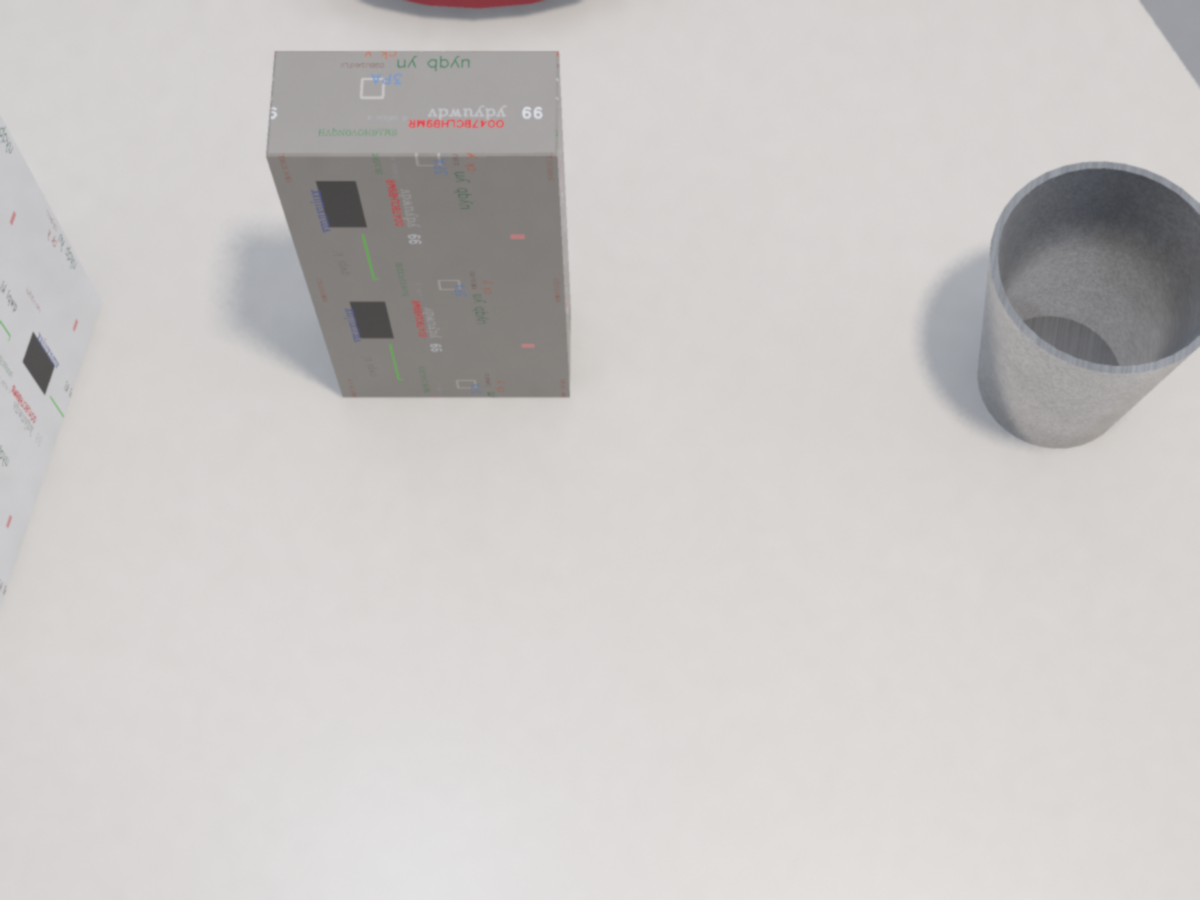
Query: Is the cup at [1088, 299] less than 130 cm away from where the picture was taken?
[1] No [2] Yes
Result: [2] Yes
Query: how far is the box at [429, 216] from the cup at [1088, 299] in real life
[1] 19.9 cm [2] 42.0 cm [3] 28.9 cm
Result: [3] 28.9 cm
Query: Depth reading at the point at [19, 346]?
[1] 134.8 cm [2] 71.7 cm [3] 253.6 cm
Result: [2] 71.7 cm
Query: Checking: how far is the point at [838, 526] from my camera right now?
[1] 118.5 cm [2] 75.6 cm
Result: [2] 75.6 cm
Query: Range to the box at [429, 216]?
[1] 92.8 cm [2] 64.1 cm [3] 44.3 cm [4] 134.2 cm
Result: [2] 64.1 cm
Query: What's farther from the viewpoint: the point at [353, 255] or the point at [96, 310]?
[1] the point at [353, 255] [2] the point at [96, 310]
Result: [2] the point at [96, 310]
